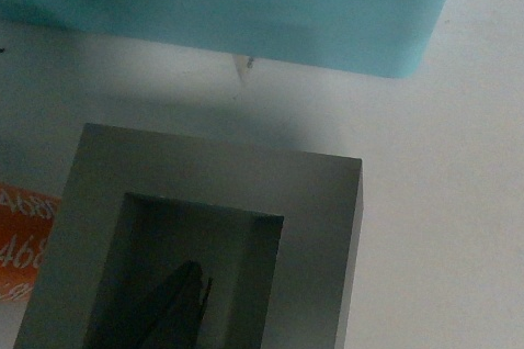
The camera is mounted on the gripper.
> Give the distance from the end effector fingertips to the square-recess cube at (303, 216). Roughly is fine. Spell it out.
three centimetres
